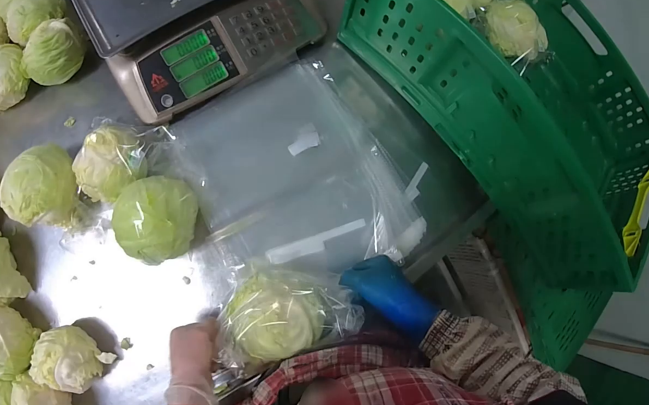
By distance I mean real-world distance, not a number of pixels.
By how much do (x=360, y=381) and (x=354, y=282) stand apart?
167 millimetres

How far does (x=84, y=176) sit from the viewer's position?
0.350 m

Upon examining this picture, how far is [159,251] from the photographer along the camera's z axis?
1.219 feet

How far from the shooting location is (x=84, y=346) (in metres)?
0.361

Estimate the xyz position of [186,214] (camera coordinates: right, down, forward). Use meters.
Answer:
(-0.177, 0.013, 0.405)

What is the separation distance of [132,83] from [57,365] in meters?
0.430

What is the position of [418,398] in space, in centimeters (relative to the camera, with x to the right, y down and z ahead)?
(7.6, 14.2, 21.3)

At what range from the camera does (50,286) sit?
1.344ft

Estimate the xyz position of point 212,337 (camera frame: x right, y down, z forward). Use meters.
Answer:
(-0.138, 0.169, 0.379)

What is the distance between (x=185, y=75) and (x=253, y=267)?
0.307 meters

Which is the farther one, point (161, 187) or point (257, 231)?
point (257, 231)

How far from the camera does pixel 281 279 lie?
16.04 inches

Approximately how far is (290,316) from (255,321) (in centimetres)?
4.2

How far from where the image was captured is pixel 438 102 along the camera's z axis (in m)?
0.486

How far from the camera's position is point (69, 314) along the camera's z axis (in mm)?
413

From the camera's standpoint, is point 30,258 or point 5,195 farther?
point 30,258

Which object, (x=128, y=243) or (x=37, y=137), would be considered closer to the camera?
(x=128, y=243)

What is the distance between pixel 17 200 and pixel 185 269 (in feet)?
0.903

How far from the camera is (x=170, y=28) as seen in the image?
0.409 metres

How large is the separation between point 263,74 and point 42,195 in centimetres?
37.5

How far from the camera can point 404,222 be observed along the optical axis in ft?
1.740
